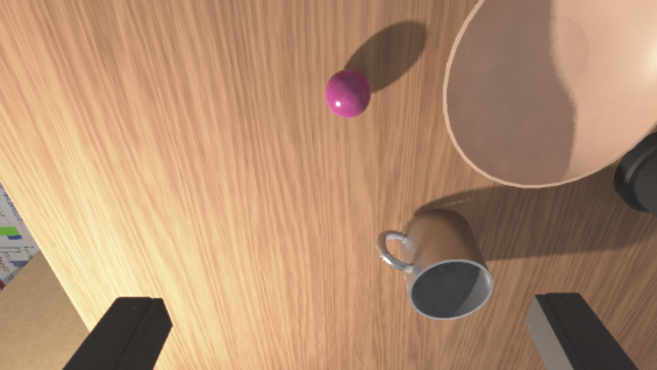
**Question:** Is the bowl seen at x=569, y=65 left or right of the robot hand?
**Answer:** right

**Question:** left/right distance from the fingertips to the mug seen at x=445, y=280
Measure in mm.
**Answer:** right by 111 millimetres

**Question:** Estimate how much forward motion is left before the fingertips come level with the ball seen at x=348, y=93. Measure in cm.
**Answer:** about 27.1 centimetres

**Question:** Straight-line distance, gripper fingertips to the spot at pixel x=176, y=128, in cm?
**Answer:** about 35.8 centimetres

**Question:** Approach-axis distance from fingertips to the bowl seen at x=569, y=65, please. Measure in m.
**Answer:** about 0.307 metres

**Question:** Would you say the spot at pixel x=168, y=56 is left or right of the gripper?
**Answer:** left

